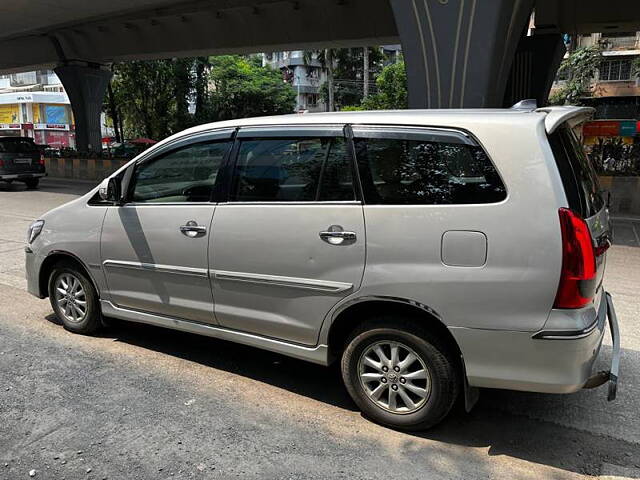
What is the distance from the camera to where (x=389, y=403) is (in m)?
3.29

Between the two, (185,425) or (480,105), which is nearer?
(185,425)

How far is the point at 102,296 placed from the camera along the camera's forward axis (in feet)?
14.9

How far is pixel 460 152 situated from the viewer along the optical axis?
3.05 meters

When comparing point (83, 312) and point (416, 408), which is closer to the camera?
point (416, 408)

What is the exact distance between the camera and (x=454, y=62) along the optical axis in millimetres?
10992

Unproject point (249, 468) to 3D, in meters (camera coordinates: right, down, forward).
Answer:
(-0.37, 1.21, 2.93)

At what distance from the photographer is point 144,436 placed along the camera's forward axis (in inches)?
127

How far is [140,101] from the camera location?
39.7 metres

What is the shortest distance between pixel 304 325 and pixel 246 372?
92 centimetres

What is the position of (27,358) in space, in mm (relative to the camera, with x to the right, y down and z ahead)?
(-2286, 926, 4336)

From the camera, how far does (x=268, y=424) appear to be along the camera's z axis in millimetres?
3385

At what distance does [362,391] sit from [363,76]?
55.3m

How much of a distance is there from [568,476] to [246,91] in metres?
48.1

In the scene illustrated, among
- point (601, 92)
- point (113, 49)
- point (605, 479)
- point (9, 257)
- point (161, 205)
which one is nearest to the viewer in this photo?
point (605, 479)

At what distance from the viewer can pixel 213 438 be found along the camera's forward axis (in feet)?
10.5

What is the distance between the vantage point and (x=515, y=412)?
11.6ft

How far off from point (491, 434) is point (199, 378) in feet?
6.65

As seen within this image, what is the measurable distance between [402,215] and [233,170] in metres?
1.31

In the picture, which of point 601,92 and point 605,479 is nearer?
point 605,479

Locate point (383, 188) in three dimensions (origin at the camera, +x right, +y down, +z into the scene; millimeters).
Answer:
(369, -299, 3225)

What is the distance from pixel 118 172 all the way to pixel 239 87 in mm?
45722

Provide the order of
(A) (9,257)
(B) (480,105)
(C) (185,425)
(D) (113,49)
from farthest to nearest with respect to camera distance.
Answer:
(D) (113,49), (B) (480,105), (A) (9,257), (C) (185,425)
